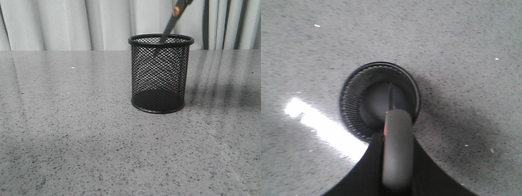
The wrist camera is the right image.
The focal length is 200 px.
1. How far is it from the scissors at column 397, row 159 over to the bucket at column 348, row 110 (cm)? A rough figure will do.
about 18 cm
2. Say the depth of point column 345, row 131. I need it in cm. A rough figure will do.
about 31 cm
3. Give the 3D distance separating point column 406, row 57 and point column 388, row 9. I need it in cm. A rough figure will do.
about 9 cm
